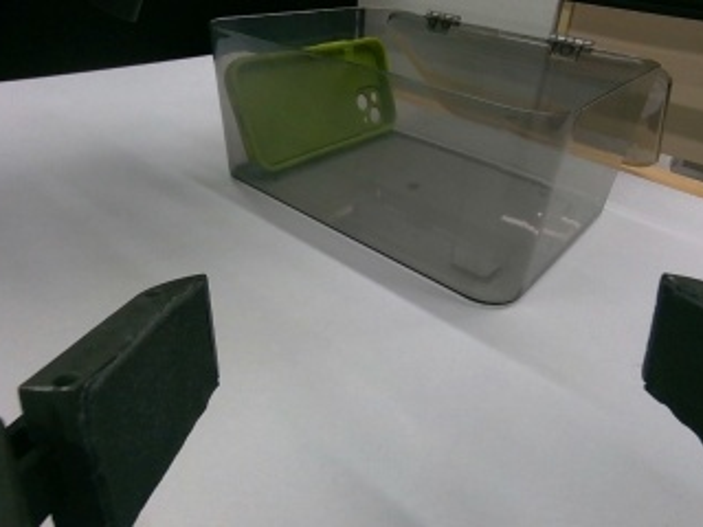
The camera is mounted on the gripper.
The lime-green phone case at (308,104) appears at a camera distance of 25.5 cm.
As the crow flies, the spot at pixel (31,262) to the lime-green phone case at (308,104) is 16.3 cm.
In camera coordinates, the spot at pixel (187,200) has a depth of 31.3 cm.
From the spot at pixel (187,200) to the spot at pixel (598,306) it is 25.1 cm.
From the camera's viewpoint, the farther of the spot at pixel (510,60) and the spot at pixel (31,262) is the spot at pixel (510,60).
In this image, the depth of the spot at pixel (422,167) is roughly 22.2 cm.
